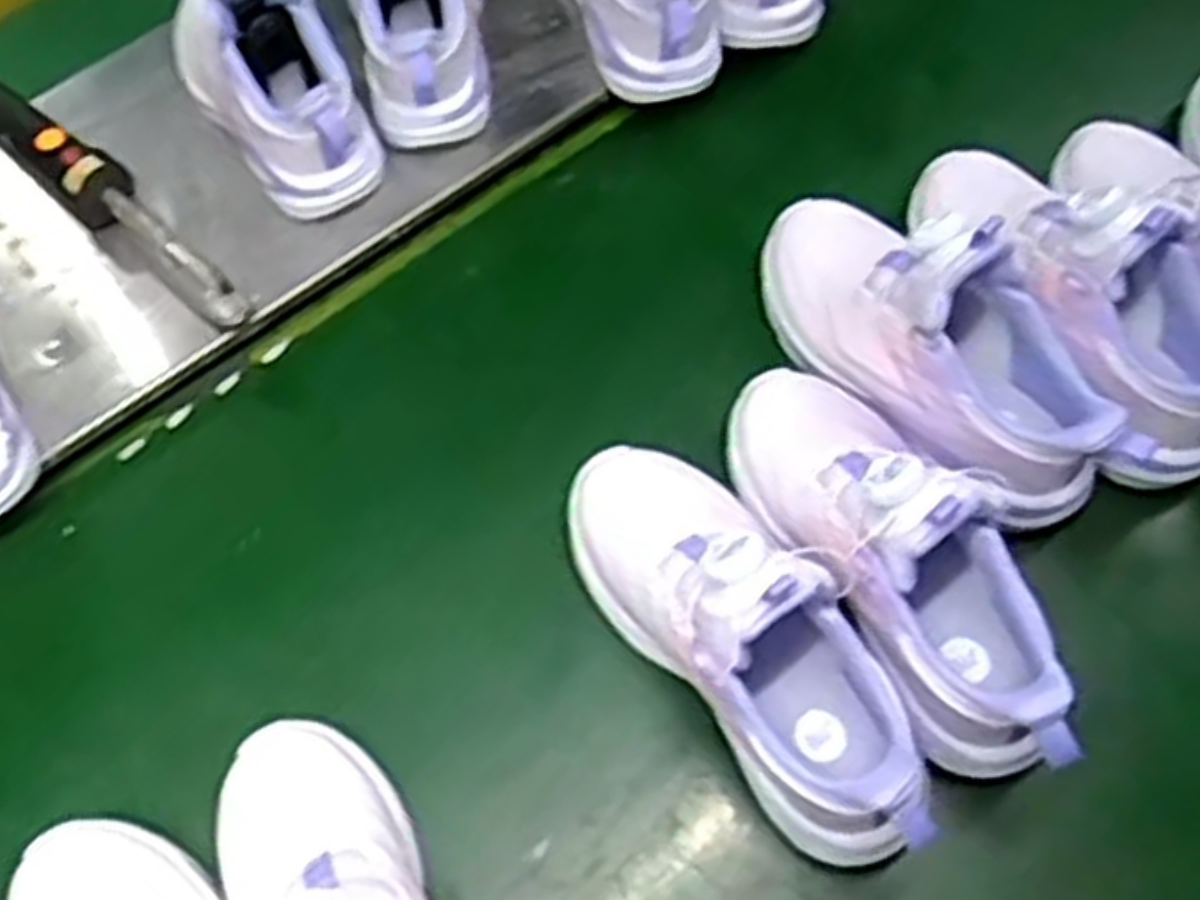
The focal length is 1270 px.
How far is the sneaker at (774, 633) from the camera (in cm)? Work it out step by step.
Edge pixels: (598, 452), (919, 846)
Real size across the line of sight: about 23.7 cm
Apparent size = sqrt((919 - 598)^2 + (846 - 452)^2) = 508 px
Depth = focal length * real size / apparent size = 1270 * 23.7 / 508 = 59.2 cm
